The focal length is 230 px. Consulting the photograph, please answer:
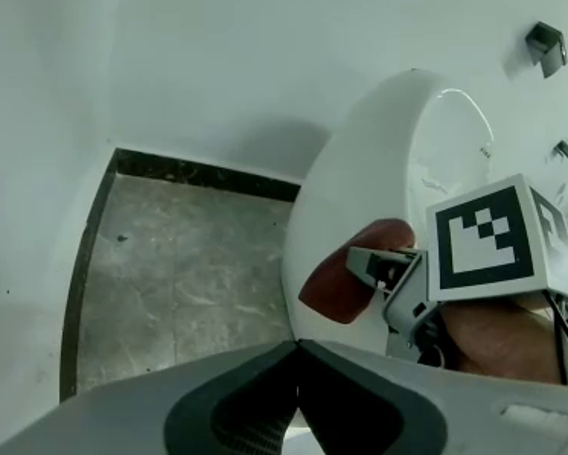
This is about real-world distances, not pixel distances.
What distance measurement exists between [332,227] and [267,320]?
1.032 ft

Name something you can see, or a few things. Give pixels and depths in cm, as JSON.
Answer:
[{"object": "cloth", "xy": [340, 282], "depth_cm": 24.8}, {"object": "toilet", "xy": [369, 152], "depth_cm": 34.0}]

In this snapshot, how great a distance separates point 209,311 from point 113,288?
0.730 feet

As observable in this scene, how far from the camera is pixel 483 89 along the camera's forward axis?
0.583 m

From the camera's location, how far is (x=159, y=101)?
49.7cm

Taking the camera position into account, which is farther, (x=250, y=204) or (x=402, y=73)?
(x=250, y=204)

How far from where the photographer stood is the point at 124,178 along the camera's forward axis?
0.615 m

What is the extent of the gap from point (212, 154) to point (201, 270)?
0.336 meters

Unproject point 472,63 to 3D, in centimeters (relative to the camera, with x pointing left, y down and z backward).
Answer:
(-59.9, -53.5, -50.5)

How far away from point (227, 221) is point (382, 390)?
67.5 cm

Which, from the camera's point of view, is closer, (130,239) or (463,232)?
(463,232)

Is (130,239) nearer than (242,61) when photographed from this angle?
No

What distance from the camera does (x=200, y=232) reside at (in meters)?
0.632

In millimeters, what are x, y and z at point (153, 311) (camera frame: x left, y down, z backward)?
(287, 182, -455)

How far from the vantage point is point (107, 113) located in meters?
0.476

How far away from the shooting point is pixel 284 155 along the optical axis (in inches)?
27.93

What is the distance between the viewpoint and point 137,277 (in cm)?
48.1

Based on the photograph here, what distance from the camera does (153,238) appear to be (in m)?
0.556
